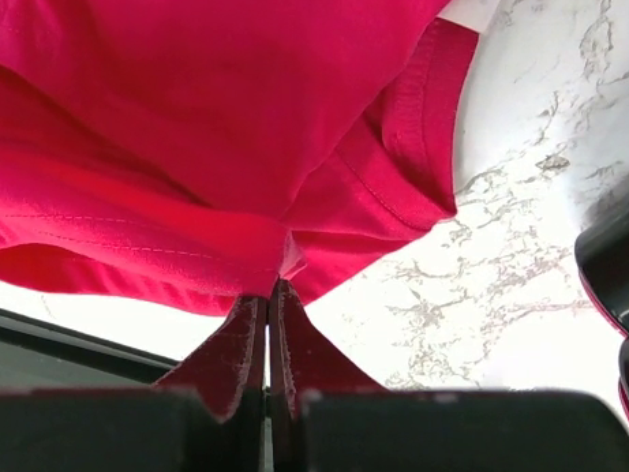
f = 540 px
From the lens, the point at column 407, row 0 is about 17.3 cm away.
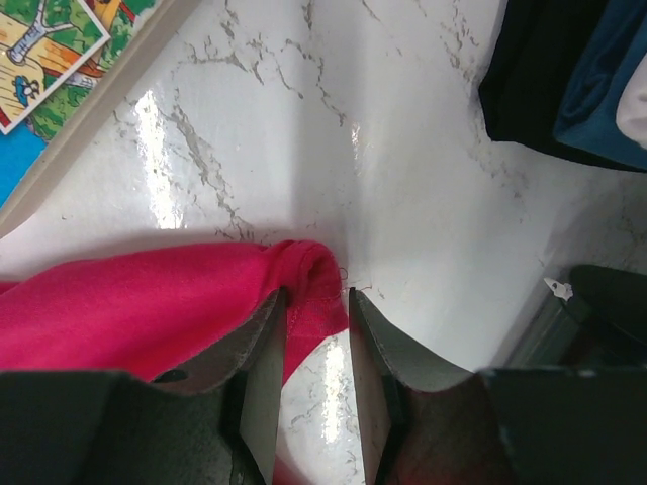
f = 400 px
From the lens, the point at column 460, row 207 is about 15.6 cm away.
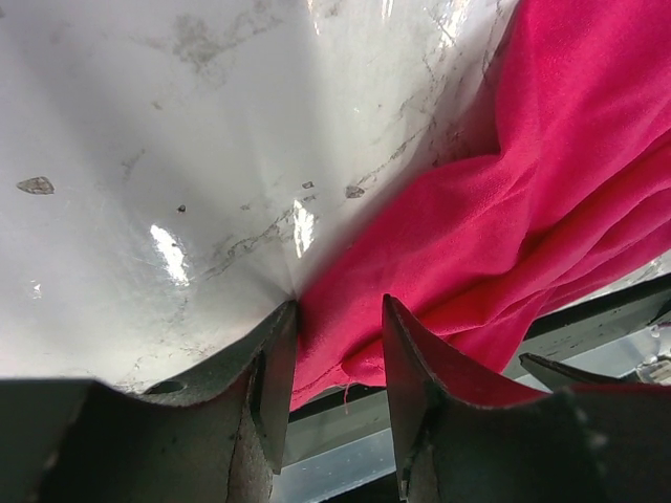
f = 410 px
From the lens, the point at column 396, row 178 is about 11.4 cm away.
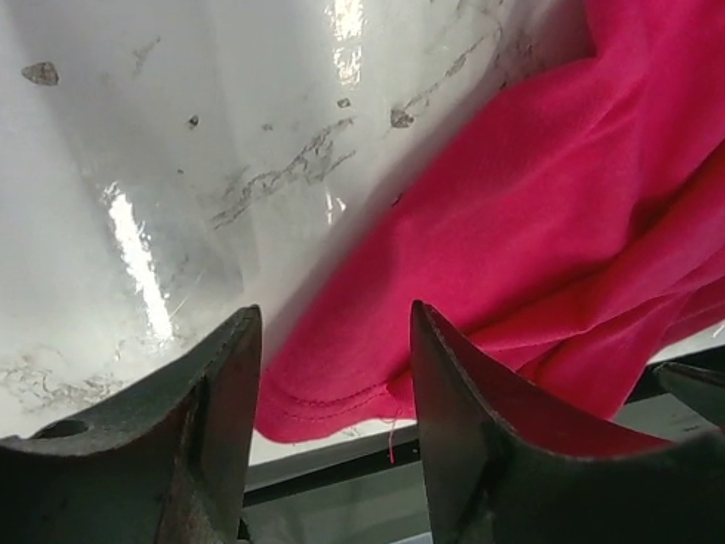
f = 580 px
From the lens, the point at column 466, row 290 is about 17.0 cm away.
